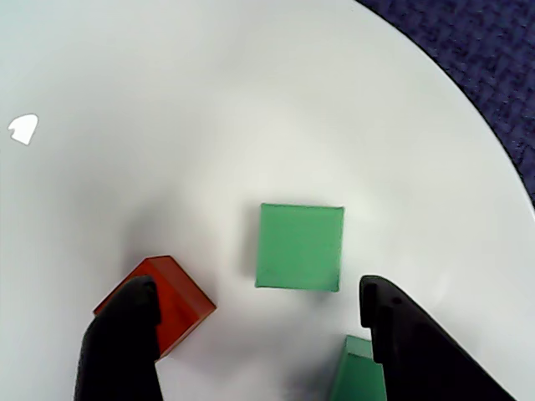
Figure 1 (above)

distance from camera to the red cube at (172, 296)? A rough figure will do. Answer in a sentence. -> Along the camera's viewing axis, the red cube at (172, 296) is 4 inches out.
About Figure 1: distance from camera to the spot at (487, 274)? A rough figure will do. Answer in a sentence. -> Along the camera's viewing axis, the spot at (487, 274) is 5 inches out.
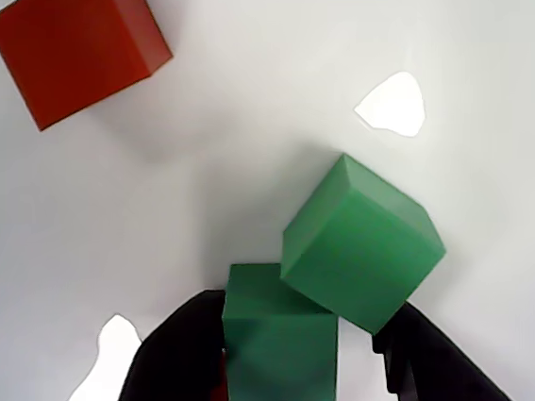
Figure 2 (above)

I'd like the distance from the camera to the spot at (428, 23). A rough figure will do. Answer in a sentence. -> Looking through the camera, the spot at (428, 23) is about 3 inches away.
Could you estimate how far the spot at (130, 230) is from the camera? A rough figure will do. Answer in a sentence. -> Judging by eye, the spot at (130, 230) is 4 inches from the camera.
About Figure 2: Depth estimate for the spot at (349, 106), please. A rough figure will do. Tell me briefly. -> The depth of the spot at (349, 106) is 4 inches.
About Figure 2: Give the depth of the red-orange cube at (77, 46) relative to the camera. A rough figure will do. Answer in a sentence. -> The red-orange cube at (77, 46) has a depth from the camera of 3 inches.
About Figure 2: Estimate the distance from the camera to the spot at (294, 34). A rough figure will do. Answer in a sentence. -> The spot at (294, 34) has a depth from the camera of 4 inches.
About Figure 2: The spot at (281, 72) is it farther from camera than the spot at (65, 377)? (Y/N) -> N
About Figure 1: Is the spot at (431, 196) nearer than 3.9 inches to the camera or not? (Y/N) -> N
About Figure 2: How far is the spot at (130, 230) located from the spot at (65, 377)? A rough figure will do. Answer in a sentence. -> The real-world distance between the spot at (130, 230) and the spot at (65, 377) is approximately 2 inches.
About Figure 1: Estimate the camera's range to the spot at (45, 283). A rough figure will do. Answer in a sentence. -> The image puts the spot at (45, 283) at a depth of 5 inches.
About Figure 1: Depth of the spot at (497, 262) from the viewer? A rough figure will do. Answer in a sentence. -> Measured from the camera, the spot at (497, 262) is 5 inches away.
